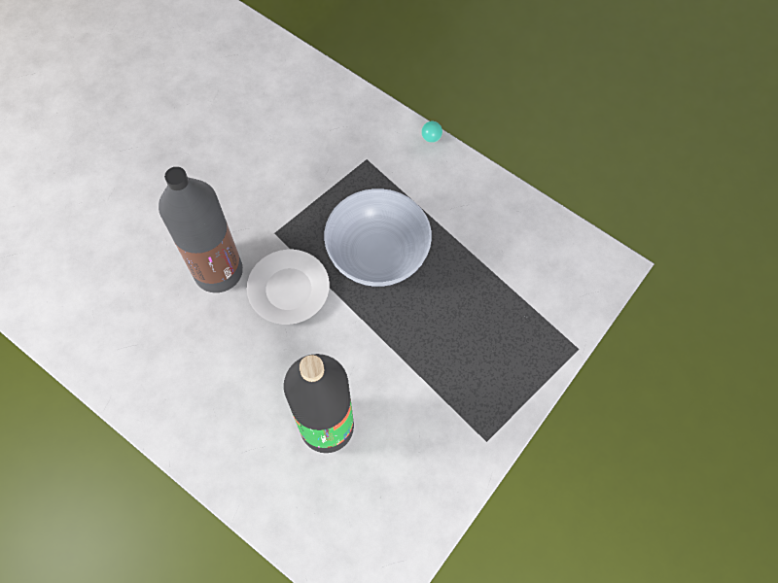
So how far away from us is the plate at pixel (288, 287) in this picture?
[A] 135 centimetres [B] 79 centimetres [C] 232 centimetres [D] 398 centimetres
A
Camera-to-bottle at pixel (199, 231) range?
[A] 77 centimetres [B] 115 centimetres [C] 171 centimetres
B
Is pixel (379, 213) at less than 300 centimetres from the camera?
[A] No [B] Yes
B
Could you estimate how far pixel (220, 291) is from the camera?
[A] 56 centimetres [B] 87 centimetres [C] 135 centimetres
C
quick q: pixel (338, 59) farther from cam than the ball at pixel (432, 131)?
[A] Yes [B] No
A
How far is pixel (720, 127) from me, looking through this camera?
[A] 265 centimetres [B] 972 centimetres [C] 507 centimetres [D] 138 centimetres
A
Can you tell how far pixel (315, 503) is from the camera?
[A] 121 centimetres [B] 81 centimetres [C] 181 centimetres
A
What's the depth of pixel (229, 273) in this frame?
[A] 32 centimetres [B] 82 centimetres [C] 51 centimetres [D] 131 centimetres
D
